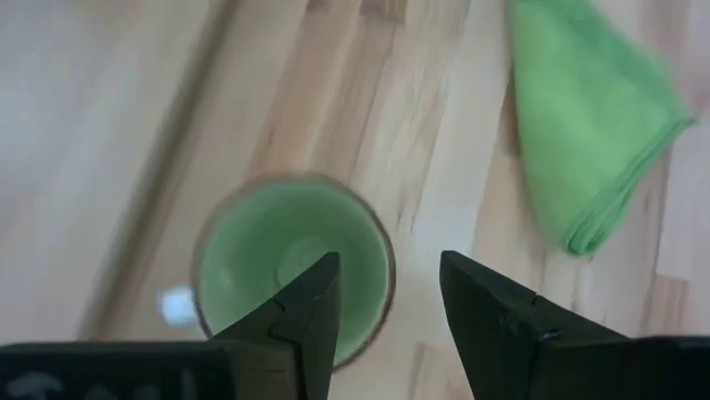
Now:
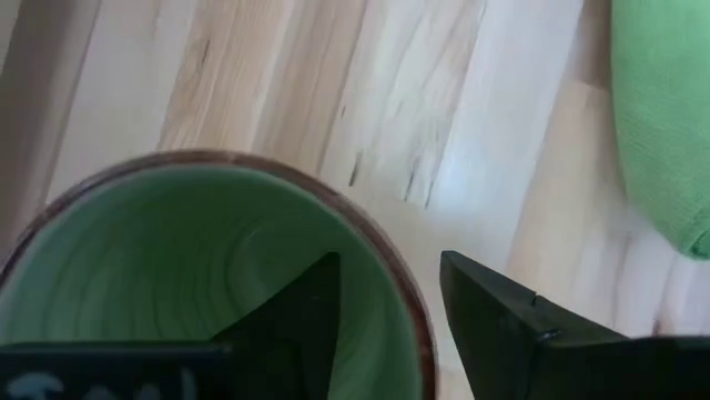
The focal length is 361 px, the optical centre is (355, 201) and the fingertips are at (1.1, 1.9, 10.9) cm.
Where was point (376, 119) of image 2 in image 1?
[377, 178]
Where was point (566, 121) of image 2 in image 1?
[497, 181]
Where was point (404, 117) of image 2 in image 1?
[395, 176]
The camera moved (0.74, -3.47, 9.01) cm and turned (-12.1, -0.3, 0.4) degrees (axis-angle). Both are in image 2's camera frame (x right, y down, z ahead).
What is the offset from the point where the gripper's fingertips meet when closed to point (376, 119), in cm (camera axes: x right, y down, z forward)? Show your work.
Same point in image 1: (377, 178)
Lens distortion: small
Corrected for the turn = (377, 178) rotated by (12.1, 0.3, -0.4) degrees = (379, 99)
Parallax in y = 99 − 119 = -20 px
Pixels from centre = 99 − 201 = -102 px
Depth = (focal length × move down − pixels from centre × move ahead) / parallax = (361 × (-3.47) − (-102) × 9.01) / (-20) = (-1252.67 − (-919.02)) / (-20) = -333.65 / (-20) = 16.7 cm
Right of the camera = (x − centre x) × depth / focal length = (376 − 355) × 16.7 / 361 = 1.0 cm
Down from the camera = (y − centre y) × depth / focal length = (119 − 201) × 16.7 / 361 = -3.8 cm
Offset = (right, down, depth) − fingertips = (1.0, -3.8, 16.7) − (1.1, 1.9, 10.9) = (-0.1, -5.7, 5.8) cm
Between the fingers? no
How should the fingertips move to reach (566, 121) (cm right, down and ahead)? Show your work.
Same point in image 1: (497, 181)
Lens distortion: small
Corrected for the turn = (497, 181) rotated by (12.1, 0.3, -0.4) degrees = (504, 101)
Parallax in x = 504 − 566 = -62 px
Pixels from centre = 504 − 355 = 149 px
Depth = (focal length × move right − pixels from centre × move ahead) / parallax = (361 × 0.74 − 149 × 9.01) / (-62) = (267.14 − 1342.49) / (-62) = -1075.35 / (-62) = 17.3 cm
Right of the camera = (x − centre x) × depth / focal length = (566 − 355) × 17.3 / 361 = 10.1 cm
Down from the camera = (y − centre y) × depth / focal length = (121 − 201) × 17.3 / 361 = -3.8 cm
Offset = (right, down, depth) − fingertips = (10.1, -3.8, 17.3) − (1.1, 1.9, 10.9) = (9.0, -5.7, 6.4) cm
Between the fingers? no
